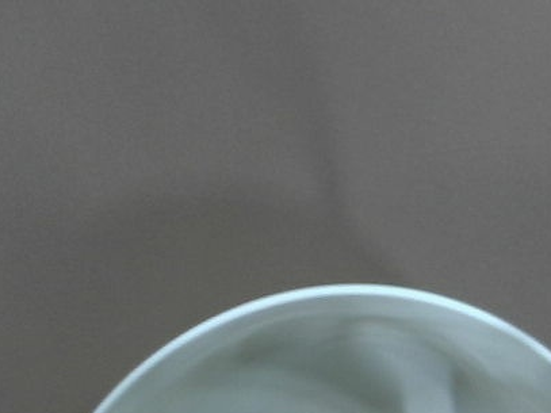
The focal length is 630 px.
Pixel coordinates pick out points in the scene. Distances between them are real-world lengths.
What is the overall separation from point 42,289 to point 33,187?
1.01 inches

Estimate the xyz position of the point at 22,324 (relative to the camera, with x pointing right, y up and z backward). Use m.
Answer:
(-0.063, -0.029, -0.159)

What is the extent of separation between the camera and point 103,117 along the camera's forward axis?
0.162 metres

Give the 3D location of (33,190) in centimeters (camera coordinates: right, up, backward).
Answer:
(-6.1, 0.4, -16.1)

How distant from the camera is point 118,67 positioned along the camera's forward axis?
0.533ft

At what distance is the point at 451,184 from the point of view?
16.3 cm

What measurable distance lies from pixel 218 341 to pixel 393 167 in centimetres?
6.3

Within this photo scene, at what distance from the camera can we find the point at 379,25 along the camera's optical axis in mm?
164

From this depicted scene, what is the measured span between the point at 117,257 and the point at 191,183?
27mm

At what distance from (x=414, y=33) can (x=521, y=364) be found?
0.286 ft

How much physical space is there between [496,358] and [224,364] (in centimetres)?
6.2

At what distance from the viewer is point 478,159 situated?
16.4cm

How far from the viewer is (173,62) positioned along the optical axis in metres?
0.163

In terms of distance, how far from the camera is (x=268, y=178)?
0.162m

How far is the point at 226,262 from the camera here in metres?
0.161

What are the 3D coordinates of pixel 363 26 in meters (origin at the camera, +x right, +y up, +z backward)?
(0.023, 0.047, -0.164)

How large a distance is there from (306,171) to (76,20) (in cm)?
7.0

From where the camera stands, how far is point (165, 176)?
0.530 feet
